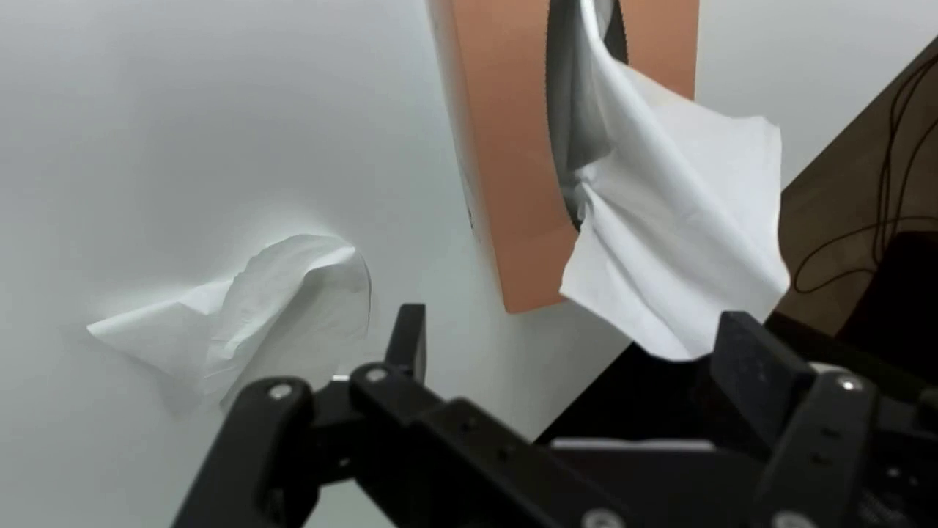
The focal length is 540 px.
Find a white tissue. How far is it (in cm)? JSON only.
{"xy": [676, 261], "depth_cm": 22.9}
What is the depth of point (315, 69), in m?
0.349
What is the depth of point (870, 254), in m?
1.523
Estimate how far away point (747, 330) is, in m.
0.142
